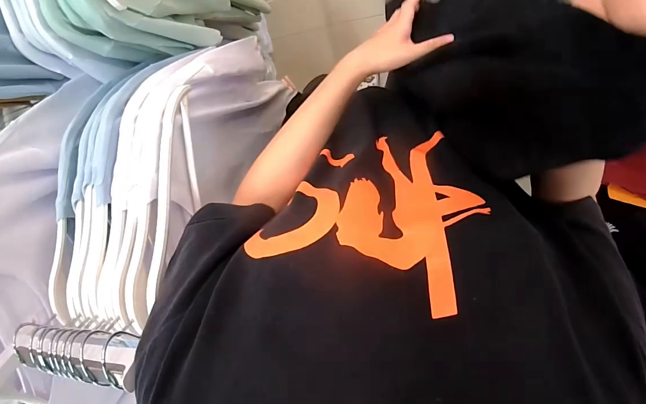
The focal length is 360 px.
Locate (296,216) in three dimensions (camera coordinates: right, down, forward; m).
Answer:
(-0.020, 0.011, 0.267)

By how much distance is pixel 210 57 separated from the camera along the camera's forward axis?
0.438 meters

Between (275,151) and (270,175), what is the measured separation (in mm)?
29

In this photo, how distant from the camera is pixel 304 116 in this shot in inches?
14.24

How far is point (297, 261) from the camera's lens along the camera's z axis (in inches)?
9.23

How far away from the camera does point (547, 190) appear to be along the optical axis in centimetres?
27.9

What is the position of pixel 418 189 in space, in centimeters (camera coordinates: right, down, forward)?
(8.2, -1.0, 29.7)

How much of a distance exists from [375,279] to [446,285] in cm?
4.6

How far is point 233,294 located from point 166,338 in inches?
2.30

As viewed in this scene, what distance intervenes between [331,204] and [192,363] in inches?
5.92

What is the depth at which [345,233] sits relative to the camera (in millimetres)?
245

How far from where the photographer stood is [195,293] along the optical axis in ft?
0.788

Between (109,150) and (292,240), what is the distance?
0.828 feet

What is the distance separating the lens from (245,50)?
0.545 m

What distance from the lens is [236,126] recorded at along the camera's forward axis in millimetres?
570

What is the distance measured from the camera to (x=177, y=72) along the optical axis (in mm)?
393

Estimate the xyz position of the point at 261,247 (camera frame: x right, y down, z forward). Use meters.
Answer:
(-0.046, 0.034, 0.257)
